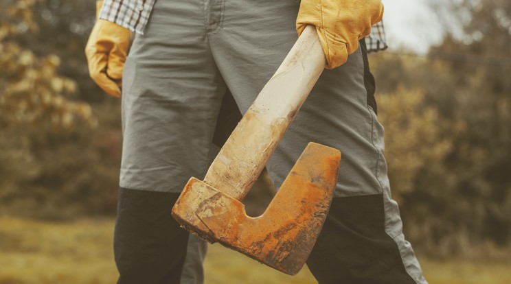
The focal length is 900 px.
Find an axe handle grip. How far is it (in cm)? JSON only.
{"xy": [267, 118], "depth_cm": 121.0}
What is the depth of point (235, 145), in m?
1.200
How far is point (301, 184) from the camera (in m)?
1.190
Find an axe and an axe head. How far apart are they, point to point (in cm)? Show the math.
Axe: pixel (246, 165), depth ≈ 119.7 cm
Axe head: pixel (277, 221), depth ≈ 116.7 cm
Gap in the image plane ≈ 8.1 cm
Depth gap = 119.7 − 116.7 = 3.0 cm
Total distance = √(gap in the image plane² + depth gap²) = √(8.1² + 3.0²) = 8.6 cm
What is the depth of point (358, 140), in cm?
128.7
